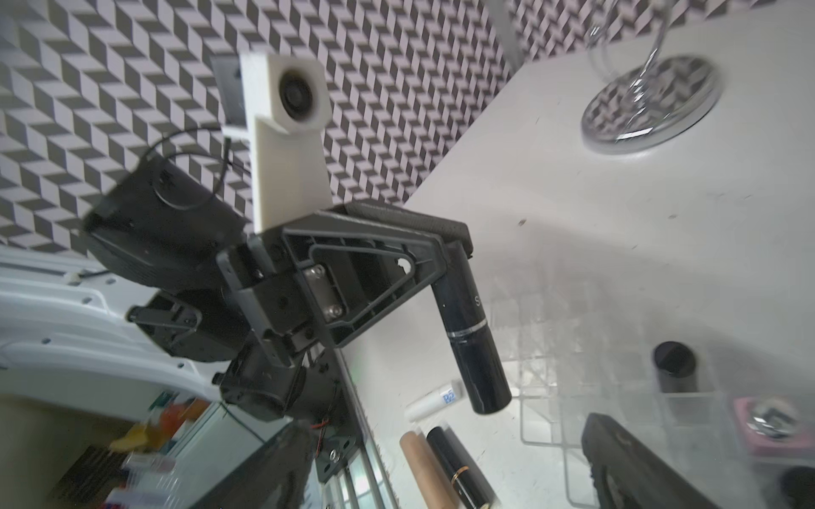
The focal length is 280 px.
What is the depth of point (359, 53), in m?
0.524
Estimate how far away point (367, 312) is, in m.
0.143
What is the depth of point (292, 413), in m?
0.345
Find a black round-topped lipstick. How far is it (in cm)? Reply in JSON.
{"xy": [675, 365], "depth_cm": 16.1}
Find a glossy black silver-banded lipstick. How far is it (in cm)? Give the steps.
Pixel: (471, 335)
Endpoints: (448, 270), (495, 413)
Apparent size = √((495 - 448)² + (413 - 270)²) = 151 px
Real size ≈ 6.3 cm
Depth = focal length · real size / apparent size = 280 · 6.3 / 151 = 11.7 cm
